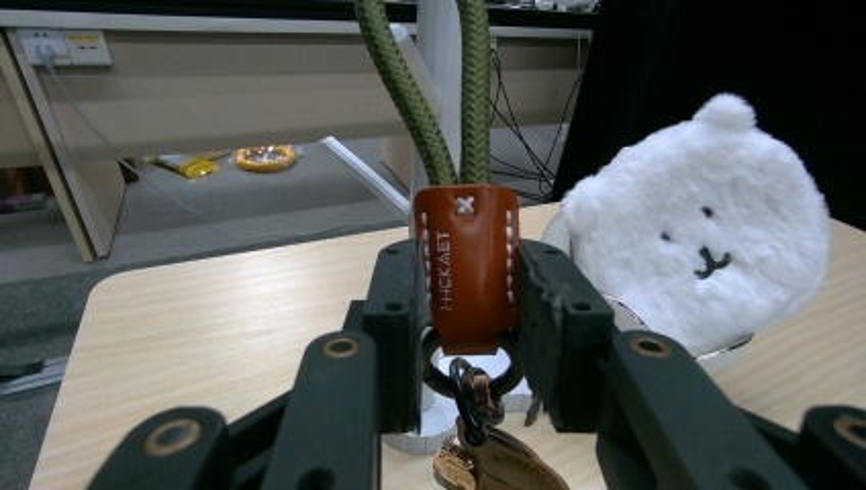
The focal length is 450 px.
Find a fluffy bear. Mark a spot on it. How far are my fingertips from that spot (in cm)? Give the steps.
Where the fingertips would meet: at (470, 274), depth ≈ 11.4 cm
Fluffy bear: at (705, 223), depth ≈ 24.7 cm
Ahead = object depth - fingertip depth = 24.7 - 11.4 = 13.3 cm
Right of the fingertips ≈ 14.3 cm
Down from the fingertips ≈ -2.0 cm
Distance = √(ahead² + right² + down²) = √(13.3² + 14.3² + (-2.0)²) = 19.6 cm
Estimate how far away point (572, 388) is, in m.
0.078
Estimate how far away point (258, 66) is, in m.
1.304
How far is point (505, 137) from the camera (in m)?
2.077
